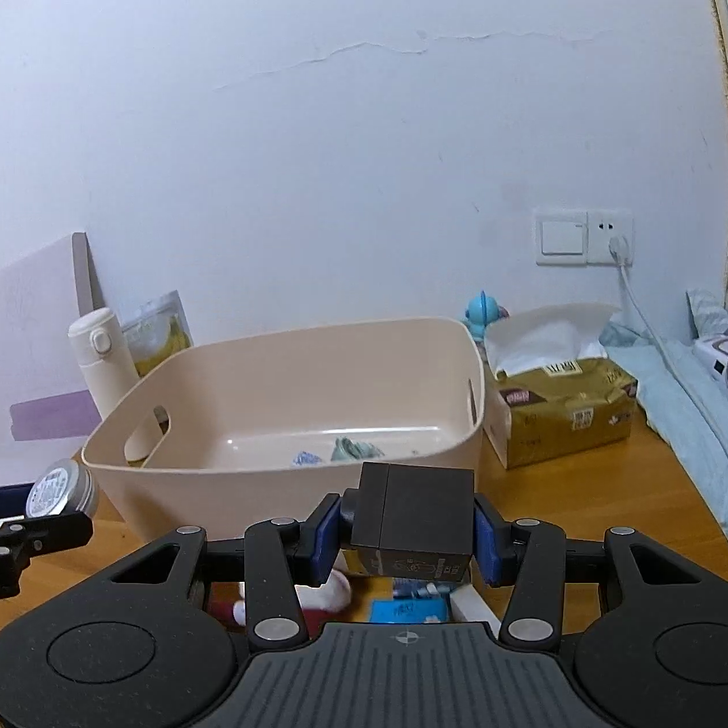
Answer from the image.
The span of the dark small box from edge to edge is 3.5 centimetres.
